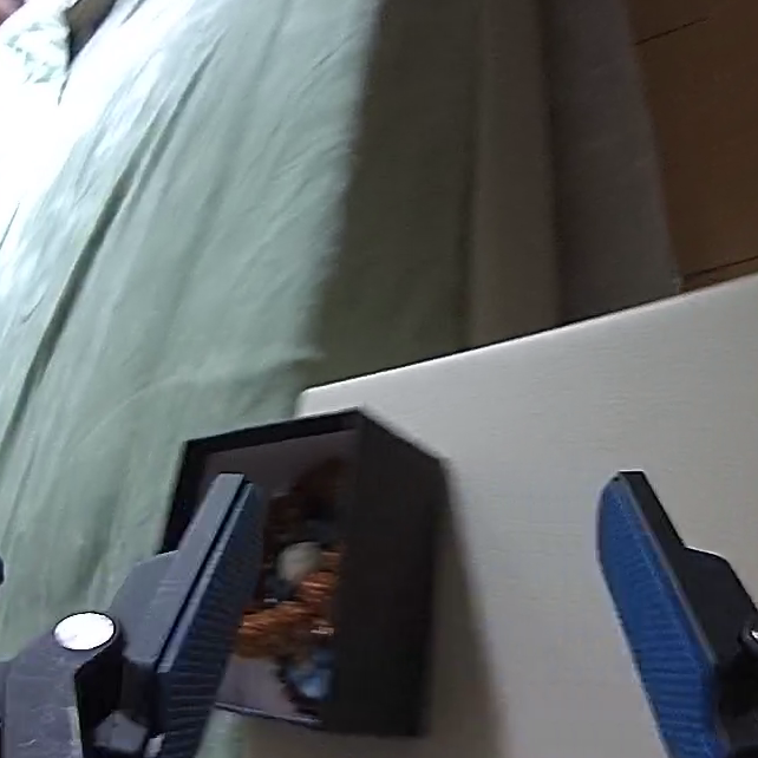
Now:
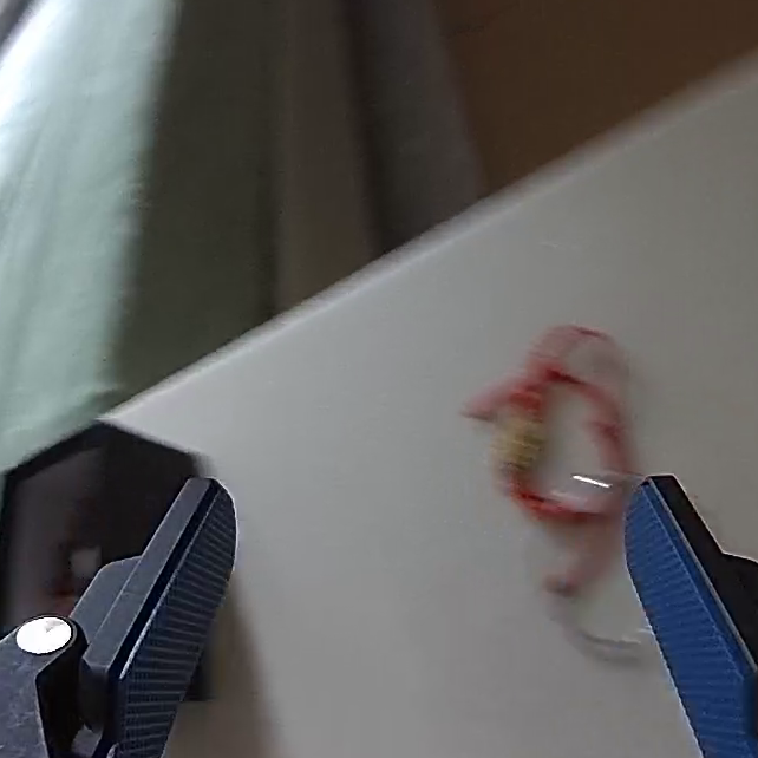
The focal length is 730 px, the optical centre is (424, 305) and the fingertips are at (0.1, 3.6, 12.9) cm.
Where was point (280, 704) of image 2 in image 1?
[514, 752]
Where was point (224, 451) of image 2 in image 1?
[477, 459]
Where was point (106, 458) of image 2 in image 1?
[359, 452]
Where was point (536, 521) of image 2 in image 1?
out of view
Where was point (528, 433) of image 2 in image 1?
out of view
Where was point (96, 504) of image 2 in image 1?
[333, 500]
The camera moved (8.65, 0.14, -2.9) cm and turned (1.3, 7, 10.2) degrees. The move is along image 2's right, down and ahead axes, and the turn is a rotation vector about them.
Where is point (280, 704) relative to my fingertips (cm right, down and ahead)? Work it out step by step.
Same point in image 1: (514, 752)
Lens distortion: too large to triangulate
Depth by eye ~ 23.6 cm
Right of the camera ~ -5.3 cm
Down from the camera ~ 14.7 cm
From the fingertips = (right, down, depth) - fingertips = (-5.3, 14.7, 23.6) - (0.1, 3.6, 12.9) = (-5.4, 11.1, 10.7) cm
Between the fingers? no
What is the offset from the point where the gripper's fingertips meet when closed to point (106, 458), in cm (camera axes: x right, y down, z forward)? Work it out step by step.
Same point in image 1: (359, 452)
Lens distortion: too large to triangulate
Depth by eye ~ 26.9 cm
Right of the camera ~ -12.8 cm
Down from the camera ~ 6.2 cm
From the fingertips = (right, down, depth) - fingertips = (-12.8, 6.2, 26.9) - (0.1, 3.6, 12.9) = (-12.9, 2.6, 14.0) cm
Between the fingers? no
